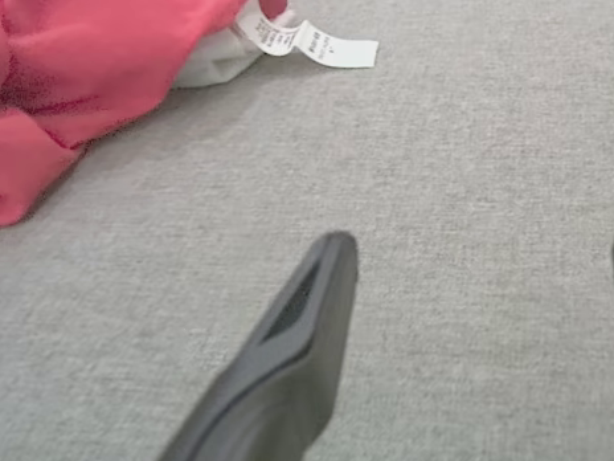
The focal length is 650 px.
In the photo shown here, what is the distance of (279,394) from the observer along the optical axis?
7.8 cm

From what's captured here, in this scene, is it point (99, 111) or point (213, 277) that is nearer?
point (213, 277)

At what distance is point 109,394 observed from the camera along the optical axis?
175mm

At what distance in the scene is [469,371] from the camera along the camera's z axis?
153 millimetres

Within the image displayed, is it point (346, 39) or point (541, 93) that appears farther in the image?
point (346, 39)

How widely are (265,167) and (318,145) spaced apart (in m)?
0.02

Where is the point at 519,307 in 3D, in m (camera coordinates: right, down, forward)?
(0.054, 0.020, 0.162)

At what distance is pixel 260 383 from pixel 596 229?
5.15 inches

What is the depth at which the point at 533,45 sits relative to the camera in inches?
10.25

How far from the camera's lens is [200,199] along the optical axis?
0.730ft

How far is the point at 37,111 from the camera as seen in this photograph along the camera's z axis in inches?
9.87

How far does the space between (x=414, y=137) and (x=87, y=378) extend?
0.12 m

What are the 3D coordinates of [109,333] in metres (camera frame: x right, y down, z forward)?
(-0.049, 0.027, 0.189)

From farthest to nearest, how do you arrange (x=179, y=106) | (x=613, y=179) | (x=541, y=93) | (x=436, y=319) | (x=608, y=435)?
(x=179, y=106)
(x=541, y=93)
(x=613, y=179)
(x=436, y=319)
(x=608, y=435)

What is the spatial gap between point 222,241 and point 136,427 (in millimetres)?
58

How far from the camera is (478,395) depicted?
14.8cm

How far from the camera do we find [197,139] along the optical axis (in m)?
0.25

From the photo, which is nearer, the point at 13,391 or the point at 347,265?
the point at 347,265

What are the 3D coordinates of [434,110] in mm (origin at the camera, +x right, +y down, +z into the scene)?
(46, -44, 234)

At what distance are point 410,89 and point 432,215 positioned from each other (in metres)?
0.07

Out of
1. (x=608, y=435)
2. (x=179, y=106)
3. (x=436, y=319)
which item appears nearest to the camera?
(x=608, y=435)

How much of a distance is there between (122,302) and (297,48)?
130 millimetres

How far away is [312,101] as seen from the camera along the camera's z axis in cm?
25.4
